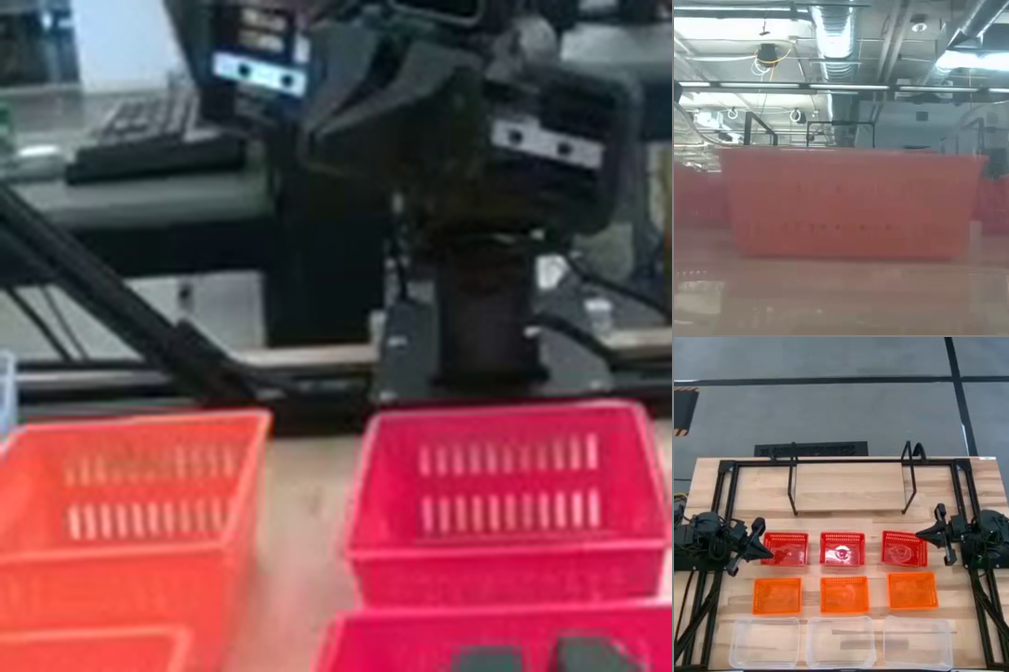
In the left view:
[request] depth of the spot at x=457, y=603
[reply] 0.469 m.
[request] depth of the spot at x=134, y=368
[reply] 0.842 m.
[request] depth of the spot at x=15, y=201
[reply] 0.777 m.
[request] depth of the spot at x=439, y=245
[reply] 0.708 m.
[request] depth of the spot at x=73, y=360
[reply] 0.857 m.
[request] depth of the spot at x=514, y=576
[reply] 0.467 m.
